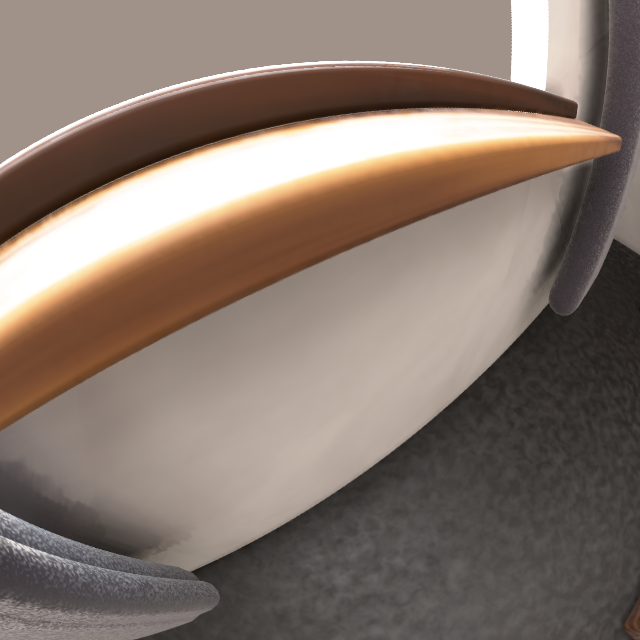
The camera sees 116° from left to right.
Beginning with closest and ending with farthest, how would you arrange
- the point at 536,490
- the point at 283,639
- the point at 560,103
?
1. the point at 560,103
2. the point at 283,639
3. the point at 536,490

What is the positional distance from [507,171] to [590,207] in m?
0.802

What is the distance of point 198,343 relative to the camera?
0.298 m

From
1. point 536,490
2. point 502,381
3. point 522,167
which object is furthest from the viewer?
point 502,381

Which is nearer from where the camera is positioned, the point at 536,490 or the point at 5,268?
the point at 5,268

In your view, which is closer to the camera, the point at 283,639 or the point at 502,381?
the point at 283,639

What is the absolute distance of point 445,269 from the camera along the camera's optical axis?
19.62 inches

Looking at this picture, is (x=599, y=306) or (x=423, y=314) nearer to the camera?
(x=423, y=314)

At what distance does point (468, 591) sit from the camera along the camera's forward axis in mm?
603

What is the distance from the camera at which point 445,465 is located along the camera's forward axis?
3.018ft

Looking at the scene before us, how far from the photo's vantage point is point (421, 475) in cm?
90.8

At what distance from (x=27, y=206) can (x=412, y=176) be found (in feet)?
0.674

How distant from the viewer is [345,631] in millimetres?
570

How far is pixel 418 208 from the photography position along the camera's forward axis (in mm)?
134

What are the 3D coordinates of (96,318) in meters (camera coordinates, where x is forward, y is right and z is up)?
(0.079, -0.068, 0.000)

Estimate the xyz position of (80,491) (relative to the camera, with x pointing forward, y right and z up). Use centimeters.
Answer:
(29.8, -32.8, -23.5)

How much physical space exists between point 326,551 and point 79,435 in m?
0.805

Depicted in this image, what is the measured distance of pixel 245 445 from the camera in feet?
1.479

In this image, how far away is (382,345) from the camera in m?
0.513

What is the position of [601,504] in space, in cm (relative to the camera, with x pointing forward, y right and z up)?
(66.4, 101.2, -66.3)

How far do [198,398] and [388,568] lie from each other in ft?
2.642

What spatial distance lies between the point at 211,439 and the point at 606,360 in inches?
67.41

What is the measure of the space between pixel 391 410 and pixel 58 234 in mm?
735
